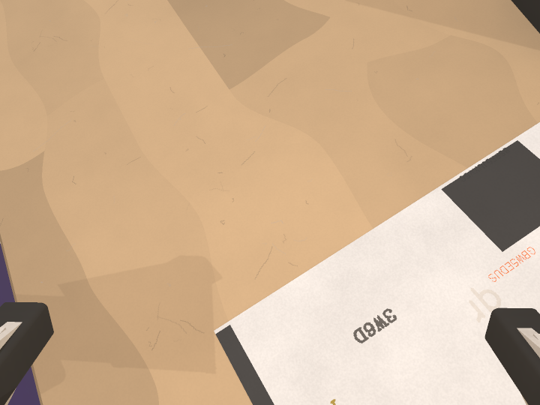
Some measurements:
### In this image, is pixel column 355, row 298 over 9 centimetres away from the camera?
Yep.

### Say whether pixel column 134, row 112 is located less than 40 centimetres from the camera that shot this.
Yep.

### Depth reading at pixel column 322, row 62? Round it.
About 22 centimetres.

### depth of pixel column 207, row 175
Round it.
About 19 centimetres.

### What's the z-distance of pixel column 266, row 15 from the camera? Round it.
About 24 centimetres.

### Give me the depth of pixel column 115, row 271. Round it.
About 18 centimetres.

